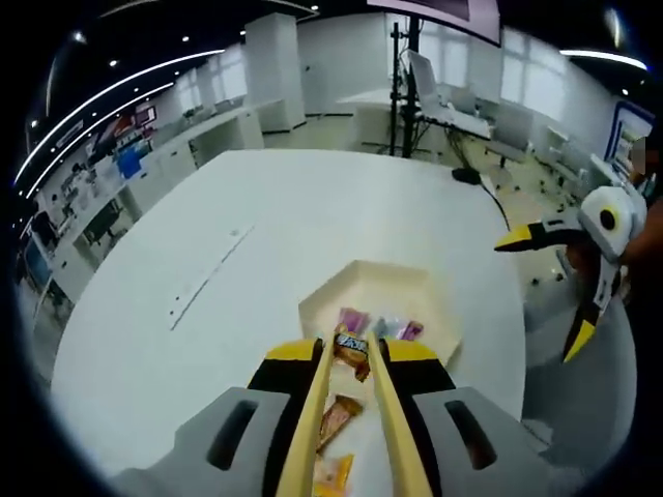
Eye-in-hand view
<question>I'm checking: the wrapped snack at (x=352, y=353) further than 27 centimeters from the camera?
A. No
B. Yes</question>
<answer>A</answer>
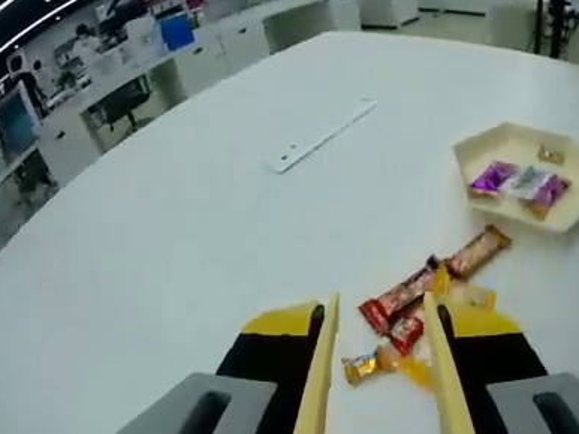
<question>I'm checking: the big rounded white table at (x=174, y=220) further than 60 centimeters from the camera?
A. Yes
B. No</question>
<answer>B</answer>
